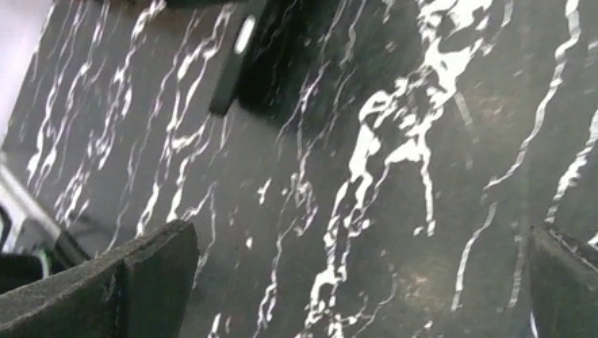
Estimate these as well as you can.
> Is the spot at pixel [307, 23] nearer to the point the photo was taken from than the spot at pixel [163, 306]? Reply YES or NO.
NO
> Can you tell if the spot at pixel [370, 46] is more than 85 cm away from the camera? Reply YES or NO.
NO
> Depth estimate for the spot at pixel [245, 38], please. I need it in centimetres. A rough figure will do.
36 cm
> How far is the spot at pixel [531, 223] from me, looking through this camera (centimetres)? A rough figure will do.
25 cm
> 83 cm — is the spot at pixel [351, 18] closer than that to the camera? Reply YES or NO.
YES
> please estimate depth for the spot at pixel [314, 154]
I need it in centimetres. A rough figure will do.
36 cm
> Quick check: how far is the spot at pixel [163, 306] from the spot at pixel [351, 18] (centimetres)? A rough figure will do.
26 cm
